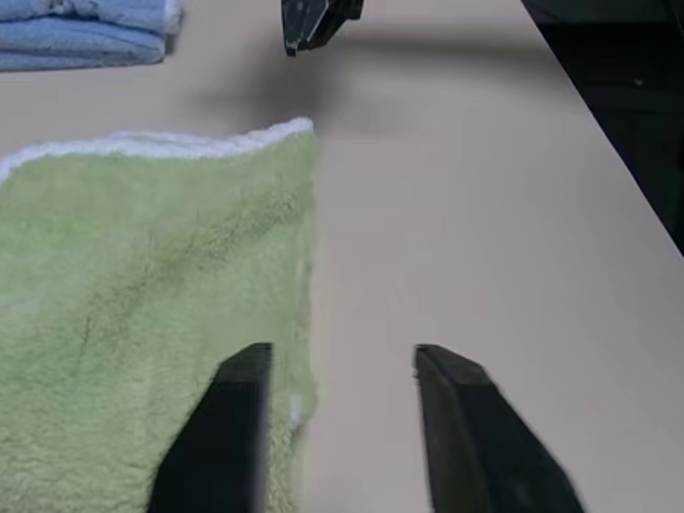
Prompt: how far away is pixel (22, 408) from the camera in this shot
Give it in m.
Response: Close to 0.175 metres.

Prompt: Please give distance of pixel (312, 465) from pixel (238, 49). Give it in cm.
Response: roughly 33.5 centimetres

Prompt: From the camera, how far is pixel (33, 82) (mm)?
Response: Looks like 412 millimetres.

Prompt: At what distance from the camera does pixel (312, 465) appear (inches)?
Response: Looks like 7.9 inches.

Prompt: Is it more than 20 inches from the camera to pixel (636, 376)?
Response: no

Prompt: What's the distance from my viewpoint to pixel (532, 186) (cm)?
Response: That's 32.4 centimetres.

